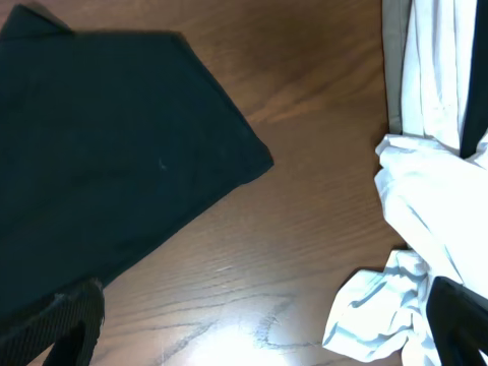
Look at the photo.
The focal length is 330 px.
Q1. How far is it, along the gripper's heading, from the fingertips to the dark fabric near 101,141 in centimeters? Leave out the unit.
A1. 26.4

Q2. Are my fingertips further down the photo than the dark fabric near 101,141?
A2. yes

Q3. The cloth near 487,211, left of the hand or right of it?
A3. right

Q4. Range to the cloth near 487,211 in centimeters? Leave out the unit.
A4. 28.6

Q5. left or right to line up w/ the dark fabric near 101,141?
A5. left

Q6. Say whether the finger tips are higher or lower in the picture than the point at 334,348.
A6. higher

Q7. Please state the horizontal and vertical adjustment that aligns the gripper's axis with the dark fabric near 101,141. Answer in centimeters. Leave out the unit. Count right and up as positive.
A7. -17.6, -3.6

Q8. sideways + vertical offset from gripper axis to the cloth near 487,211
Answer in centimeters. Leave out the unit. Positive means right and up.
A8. 19.4, -7.2

